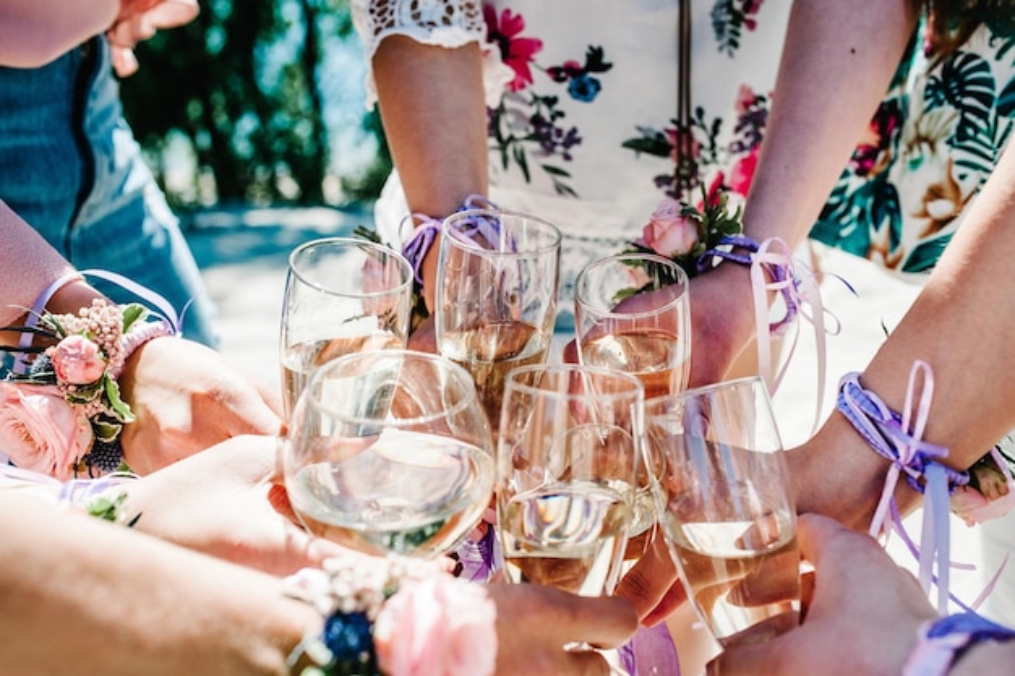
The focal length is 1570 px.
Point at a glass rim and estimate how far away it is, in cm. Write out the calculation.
Location: (402, 357)
Edge pixels: (304, 388), (474, 385)
Size in the image = sqrt((474 - 304)^2 + (388 - 385)^2) = 170 px
Actual size: about 7.0 cm
Distance from the camera = focal length * actual size / size in the image = 1570 * 7.0 / 170 = 64.6 cm
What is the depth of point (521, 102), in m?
0.99
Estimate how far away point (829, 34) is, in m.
0.89
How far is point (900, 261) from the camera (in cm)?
97.0
